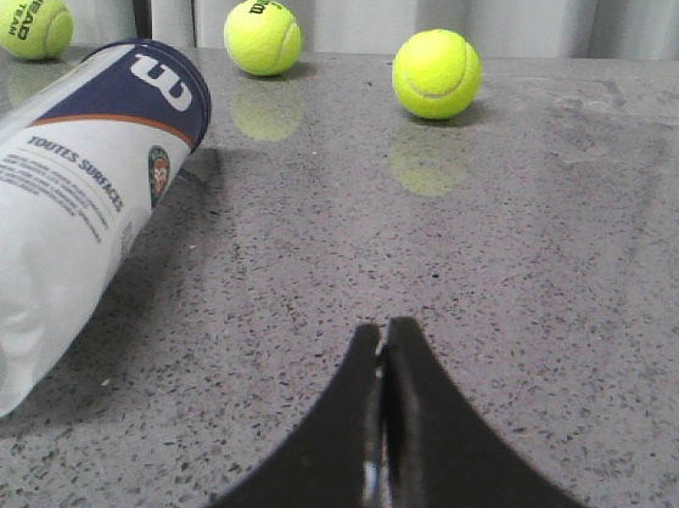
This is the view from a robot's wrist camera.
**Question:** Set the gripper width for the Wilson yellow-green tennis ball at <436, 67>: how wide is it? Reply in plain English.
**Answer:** The Wilson yellow-green tennis ball at <436, 67> is roughly 0.065 meters across.

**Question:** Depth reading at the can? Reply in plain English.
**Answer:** The z-distance from the camera to the can is 0.238 meters.

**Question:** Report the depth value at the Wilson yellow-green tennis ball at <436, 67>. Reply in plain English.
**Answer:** The range from the camera to the Wilson yellow-green tennis ball at <436, 67> is 0.424 meters.

